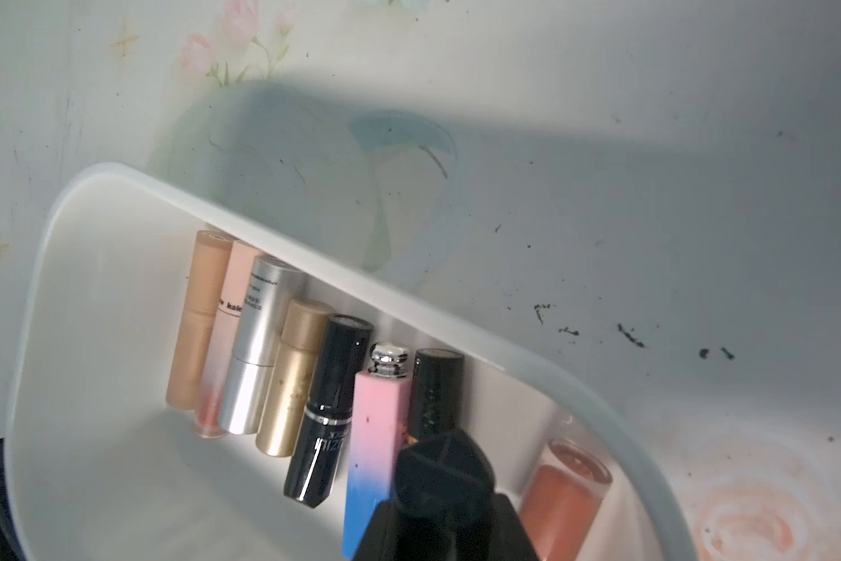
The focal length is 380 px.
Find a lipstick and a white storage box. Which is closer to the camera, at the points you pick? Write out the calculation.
Lipstick: pixel (329, 408), depth ≈ 15.7 cm
White storage box: pixel (160, 528), depth ≈ 18.4 cm
Comparison: 15.7 < 18.4
Answer: lipstick
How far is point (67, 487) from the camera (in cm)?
17.6
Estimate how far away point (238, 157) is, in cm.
20.7
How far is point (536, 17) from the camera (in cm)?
14.7
